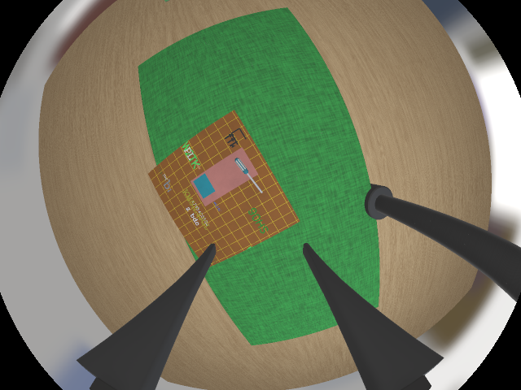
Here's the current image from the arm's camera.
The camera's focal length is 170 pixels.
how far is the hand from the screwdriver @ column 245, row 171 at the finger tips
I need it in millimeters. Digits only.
276

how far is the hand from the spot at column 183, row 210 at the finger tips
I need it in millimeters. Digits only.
351

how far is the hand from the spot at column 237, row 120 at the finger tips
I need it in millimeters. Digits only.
333

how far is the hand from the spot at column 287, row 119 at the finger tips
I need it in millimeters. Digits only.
332

